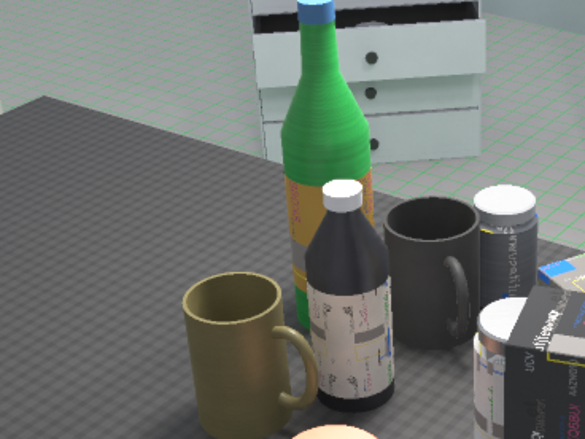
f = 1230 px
(1) Need the closer of the mug at (244, 357) and the spot at pixel (415, 194) to the camera. Tell me briefly.
Solution: The mug at (244, 357) sits closer.
(2) Is the spot at pixel (526, 306) in excess of 60 inches from the lens?
Solution: no
(3) Give me the range from the camera to the spot at pixel (299, 307). Tell me briefly.
Solution: It's roughly 44.2 inches from the lens.
(4) I need to know which of the spot at pixel (522, 148) and the spot at pixel (511, 252) is farther from the camera. Tell me briefly.
Solution: The spot at pixel (522, 148), it's more distant.
(5) Depth estimate for the spot at pixel (224, 409), please. Tell me briefly.
Solution: The camera is 38.3 inches from the spot at pixel (224, 409).
